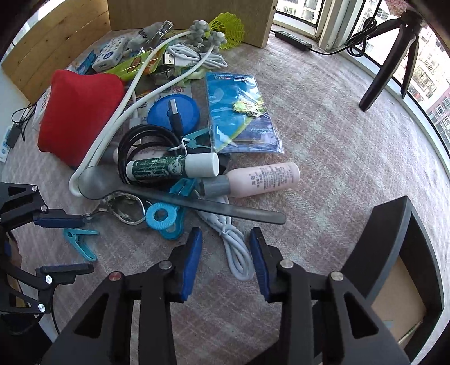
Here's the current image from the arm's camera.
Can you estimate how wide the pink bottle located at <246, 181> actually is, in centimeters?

Approx. 1.9 cm.

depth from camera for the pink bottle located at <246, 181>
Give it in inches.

Approx. 4.4 in.

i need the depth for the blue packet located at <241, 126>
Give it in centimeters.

Approx. 13.5 cm.

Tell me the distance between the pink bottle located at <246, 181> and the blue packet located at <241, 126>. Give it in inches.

Approx. 2.0 in.

